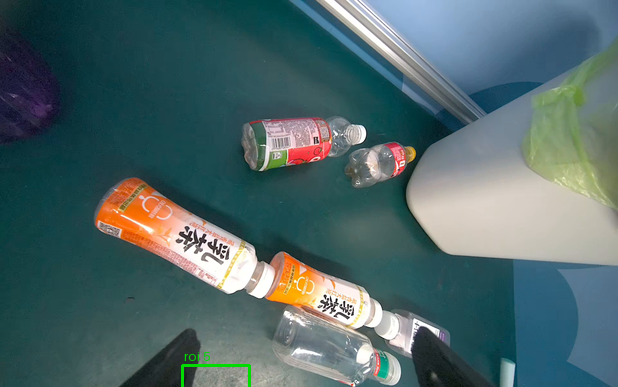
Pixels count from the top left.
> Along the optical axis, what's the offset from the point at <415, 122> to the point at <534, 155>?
Roughly -25.1 cm.
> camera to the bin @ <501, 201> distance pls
Around 30.5 cm.
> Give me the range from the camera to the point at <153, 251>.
It's 22.4 cm away.
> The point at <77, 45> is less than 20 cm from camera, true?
nope
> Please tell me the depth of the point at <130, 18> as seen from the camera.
The depth is 27.5 cm.
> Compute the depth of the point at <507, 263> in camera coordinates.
Approximately 61.0 cm.
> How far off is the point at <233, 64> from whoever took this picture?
The camera is 32.8 cm from the point at <233, 64>.
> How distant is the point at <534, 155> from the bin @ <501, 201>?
I'd say 6.8 cm.
